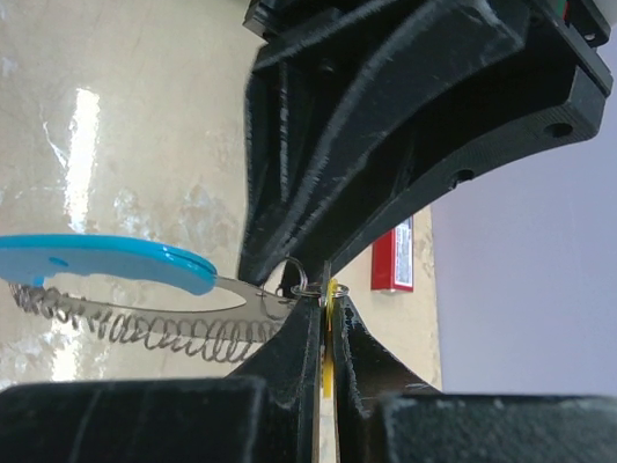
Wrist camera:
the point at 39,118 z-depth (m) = 0.460
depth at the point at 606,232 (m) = 0.582
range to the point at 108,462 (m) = 0.031
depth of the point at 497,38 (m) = 0.101
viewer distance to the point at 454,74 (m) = 0.113
